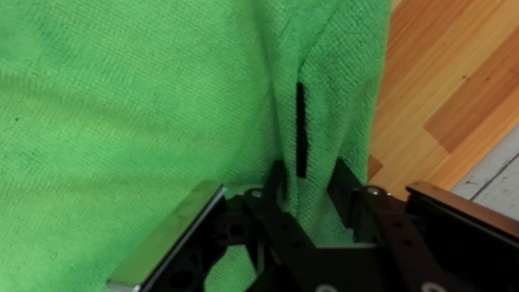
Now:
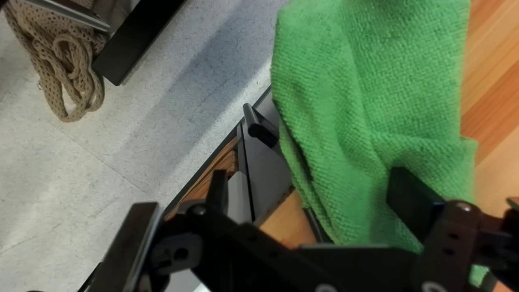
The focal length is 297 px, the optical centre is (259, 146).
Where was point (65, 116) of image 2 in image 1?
out of view
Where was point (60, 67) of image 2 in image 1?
out of view
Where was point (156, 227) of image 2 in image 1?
on the gripper
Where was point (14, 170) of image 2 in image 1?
out of view
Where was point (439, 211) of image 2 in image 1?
on the gripper
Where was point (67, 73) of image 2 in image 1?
out of view
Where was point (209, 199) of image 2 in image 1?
on the gripper
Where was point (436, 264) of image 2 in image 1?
on the gripper
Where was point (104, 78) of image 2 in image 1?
out of view
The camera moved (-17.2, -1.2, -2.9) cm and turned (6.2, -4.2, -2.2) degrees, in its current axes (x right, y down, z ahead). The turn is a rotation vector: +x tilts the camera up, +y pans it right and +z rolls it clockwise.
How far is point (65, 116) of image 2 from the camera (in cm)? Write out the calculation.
Same point in image 1: out of view, so can't triangulate
Depth by eye ~ 70.0 cm
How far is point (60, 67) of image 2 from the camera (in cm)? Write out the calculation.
Same point in image 1: out of view, so can't triangulate
Depth by eye ~ 66.0 cm
